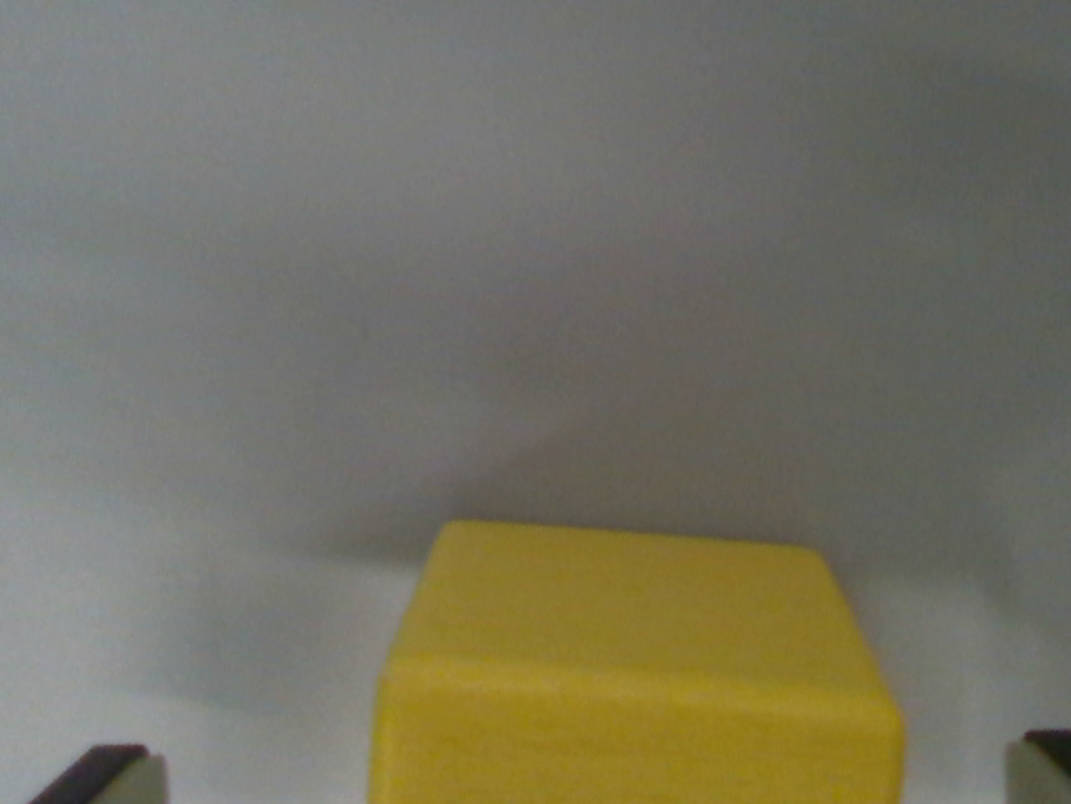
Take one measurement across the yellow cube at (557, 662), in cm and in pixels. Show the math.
Physical size ≈ 4.2 cm
Edge pixels: (388, 662), (871, 662)
Size in pixels = 871 - 388 = 483 px
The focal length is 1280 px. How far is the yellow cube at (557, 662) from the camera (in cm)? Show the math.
Distance from the camera = focal length · physical size / size in pixels = 1280 · 4.2 / 483 = 11.1 cm
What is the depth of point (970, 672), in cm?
14.7
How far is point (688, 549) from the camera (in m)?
0.139
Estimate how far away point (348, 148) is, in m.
0.140
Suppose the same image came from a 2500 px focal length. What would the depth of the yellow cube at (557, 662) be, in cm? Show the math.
Distance from the camera = focal length · physical size / size in pixels = 2500 · 4.2 / 483 = 21.7 cm
